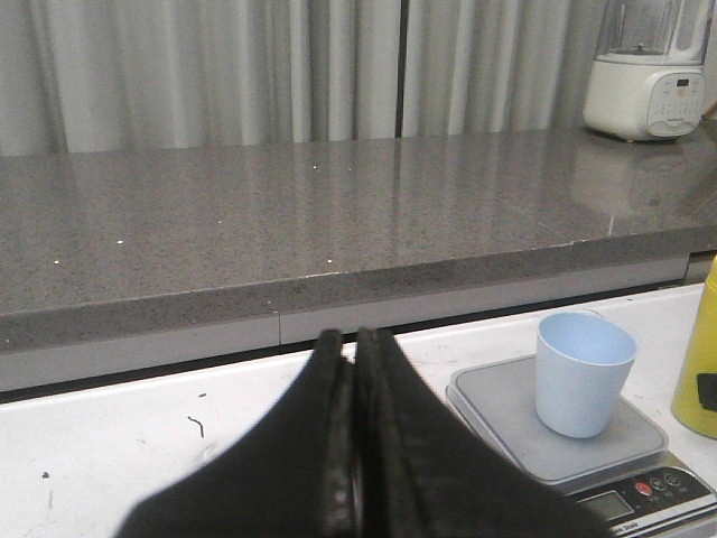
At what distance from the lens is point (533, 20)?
1.285 metres

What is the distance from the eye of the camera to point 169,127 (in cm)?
111.7

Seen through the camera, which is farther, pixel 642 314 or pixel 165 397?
pixel 642 314

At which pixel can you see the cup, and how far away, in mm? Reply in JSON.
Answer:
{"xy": [583, 370], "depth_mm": 417}

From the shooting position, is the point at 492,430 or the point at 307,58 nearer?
the point at 492,430

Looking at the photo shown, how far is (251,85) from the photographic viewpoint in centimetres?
112.1

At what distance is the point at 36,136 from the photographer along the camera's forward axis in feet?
3.455

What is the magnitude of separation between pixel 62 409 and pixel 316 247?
312mm

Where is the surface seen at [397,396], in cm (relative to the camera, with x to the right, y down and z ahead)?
(0.6, 2.4, 8.9)

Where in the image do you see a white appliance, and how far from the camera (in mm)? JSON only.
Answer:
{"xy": [648, 68], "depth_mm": 1156}

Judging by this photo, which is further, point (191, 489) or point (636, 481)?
point (636, 481)

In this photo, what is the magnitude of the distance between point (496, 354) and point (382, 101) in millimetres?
749

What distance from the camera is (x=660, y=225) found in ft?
2.469

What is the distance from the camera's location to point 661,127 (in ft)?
3.892

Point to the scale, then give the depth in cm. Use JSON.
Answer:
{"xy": [504, 405], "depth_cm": 49.4}

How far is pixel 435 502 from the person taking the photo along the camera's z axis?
62mm

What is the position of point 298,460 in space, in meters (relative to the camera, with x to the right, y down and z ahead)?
(-0.008, 0.027, 0.070)

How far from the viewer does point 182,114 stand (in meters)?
1.102

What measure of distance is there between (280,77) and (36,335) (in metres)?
0.784

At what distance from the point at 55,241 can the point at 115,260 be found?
10.7 centimetres
